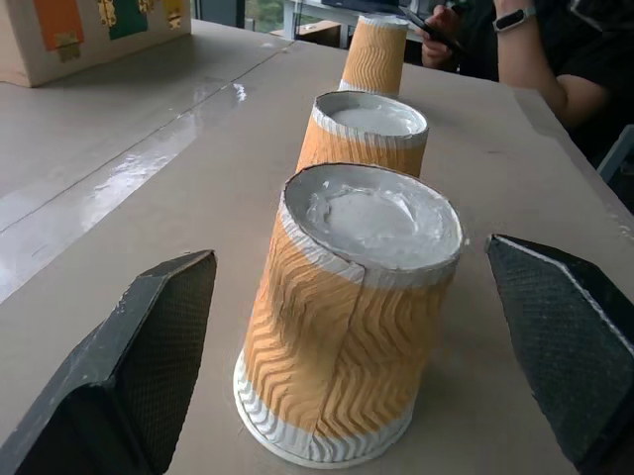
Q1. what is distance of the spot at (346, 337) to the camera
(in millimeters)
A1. 101 mm

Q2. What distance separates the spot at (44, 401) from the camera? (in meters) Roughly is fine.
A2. 0.06 m

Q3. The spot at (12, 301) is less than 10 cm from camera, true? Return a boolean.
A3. False

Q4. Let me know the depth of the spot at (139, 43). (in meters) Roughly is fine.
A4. 0.46 m

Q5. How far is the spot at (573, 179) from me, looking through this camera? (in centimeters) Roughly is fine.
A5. 35 cm

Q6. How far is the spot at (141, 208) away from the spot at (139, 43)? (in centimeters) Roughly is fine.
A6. 34 cm

